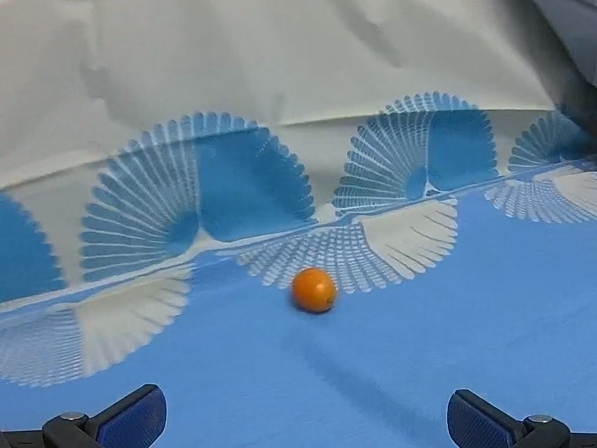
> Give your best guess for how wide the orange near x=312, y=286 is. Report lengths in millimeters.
Somewhere near 38 millimeters.
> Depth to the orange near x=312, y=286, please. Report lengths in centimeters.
It's about 36.0 centimeters away.
